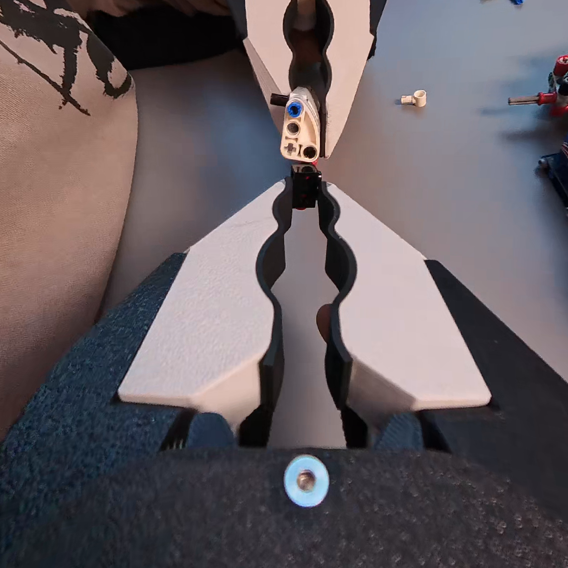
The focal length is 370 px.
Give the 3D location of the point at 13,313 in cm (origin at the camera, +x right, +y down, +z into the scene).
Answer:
(-13.1, 1.1, 19.9)

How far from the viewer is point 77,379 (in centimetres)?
7.3

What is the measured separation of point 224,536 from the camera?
0.168 feet

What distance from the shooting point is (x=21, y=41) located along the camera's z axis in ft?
0.692

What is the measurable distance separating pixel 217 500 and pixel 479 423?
0.135 ft

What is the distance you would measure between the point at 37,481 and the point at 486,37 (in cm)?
32.0

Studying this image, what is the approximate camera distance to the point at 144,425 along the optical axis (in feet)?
0.217

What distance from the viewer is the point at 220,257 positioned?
0.096m

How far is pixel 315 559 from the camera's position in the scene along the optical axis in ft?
0.161

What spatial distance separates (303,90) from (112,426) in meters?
0.147

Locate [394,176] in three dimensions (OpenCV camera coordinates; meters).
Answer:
(0.068, -0.067, 0.214)

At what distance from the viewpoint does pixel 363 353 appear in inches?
2.89

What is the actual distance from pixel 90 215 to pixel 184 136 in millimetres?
90

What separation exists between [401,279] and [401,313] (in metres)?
0.011

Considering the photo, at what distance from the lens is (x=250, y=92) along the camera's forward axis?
0.278m

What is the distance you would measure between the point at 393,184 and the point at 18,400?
8.98 inches

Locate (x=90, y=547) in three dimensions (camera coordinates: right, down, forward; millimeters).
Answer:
(-22, 29, 52)

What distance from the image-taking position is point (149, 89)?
1.037 ft
